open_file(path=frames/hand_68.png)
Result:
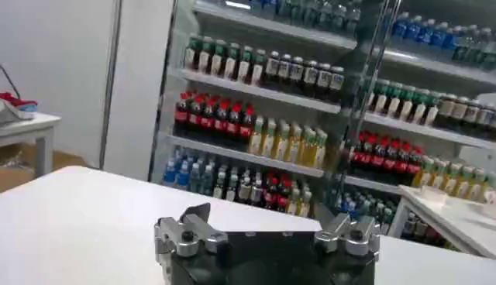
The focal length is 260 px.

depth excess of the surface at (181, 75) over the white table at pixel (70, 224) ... 90 centimeters
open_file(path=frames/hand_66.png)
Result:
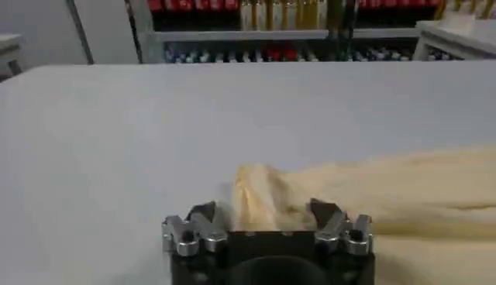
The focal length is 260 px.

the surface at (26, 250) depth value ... 20 centimeters
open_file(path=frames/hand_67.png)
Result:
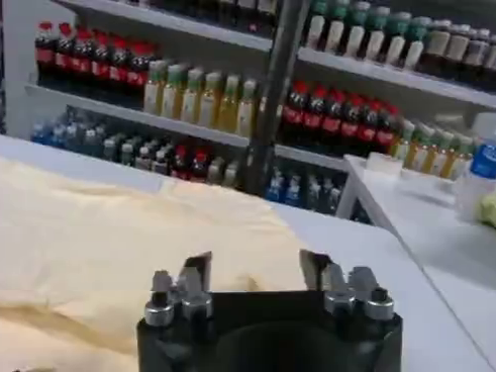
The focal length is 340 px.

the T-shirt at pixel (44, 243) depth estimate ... 33 centimeters
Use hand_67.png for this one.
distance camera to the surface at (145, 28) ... 147 centimeters
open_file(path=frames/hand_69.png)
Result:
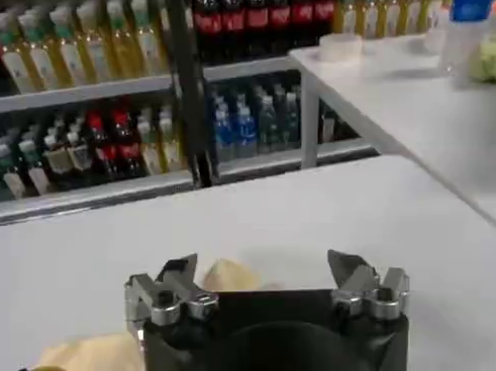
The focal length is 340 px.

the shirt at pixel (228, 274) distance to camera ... 25 centimeters
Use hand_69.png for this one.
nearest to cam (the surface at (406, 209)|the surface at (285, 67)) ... the surface at (406, 209)
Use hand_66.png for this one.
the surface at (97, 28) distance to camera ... 177 centimeters
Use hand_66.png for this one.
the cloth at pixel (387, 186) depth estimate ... 25 centimeters
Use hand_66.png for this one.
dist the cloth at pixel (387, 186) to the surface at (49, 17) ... 230 centimeters
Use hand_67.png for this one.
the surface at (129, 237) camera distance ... 37 centimeters
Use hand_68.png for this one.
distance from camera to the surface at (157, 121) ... 128 centimeters
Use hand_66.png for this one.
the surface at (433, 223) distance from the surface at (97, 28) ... 217 centimeters
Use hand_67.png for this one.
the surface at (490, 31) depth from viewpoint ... 141 centimeters
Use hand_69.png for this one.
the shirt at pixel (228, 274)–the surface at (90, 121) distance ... 98 centimeters
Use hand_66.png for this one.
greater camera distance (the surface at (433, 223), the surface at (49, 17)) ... the surface at (49, 17)
